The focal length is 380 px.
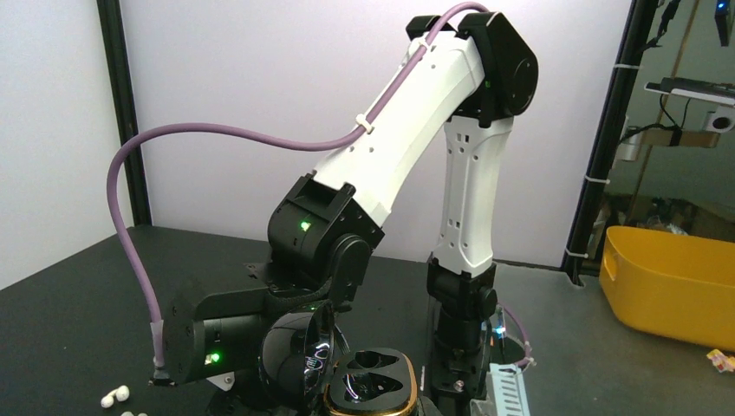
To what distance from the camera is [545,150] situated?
741mm

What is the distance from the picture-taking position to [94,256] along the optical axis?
745mm

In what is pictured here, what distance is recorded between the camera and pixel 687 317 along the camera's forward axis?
0.569m

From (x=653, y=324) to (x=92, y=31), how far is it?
116.5 cm

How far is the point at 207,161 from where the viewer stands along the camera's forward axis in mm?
871

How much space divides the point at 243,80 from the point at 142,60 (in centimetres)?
23.7

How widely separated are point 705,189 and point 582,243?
1.281 feet

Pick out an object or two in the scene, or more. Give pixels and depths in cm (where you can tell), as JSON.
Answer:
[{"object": "case", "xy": [371, 388]}, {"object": "yellow bin", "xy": [676, 282], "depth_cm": 55.4}]

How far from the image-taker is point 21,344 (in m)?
0.511

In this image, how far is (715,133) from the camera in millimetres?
706

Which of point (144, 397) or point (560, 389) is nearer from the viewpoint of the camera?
point (144, 397)

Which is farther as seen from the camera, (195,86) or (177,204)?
(177,204)

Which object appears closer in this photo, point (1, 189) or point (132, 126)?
point (1, 189)

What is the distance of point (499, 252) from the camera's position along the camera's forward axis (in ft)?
2.711

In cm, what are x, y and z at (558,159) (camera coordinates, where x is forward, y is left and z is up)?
(74.1, -37.1, 10.3)

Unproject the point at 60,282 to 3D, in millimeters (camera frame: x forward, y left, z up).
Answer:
(652, 543, -126)

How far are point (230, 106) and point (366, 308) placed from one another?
0.526 meters

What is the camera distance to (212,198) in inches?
35.45
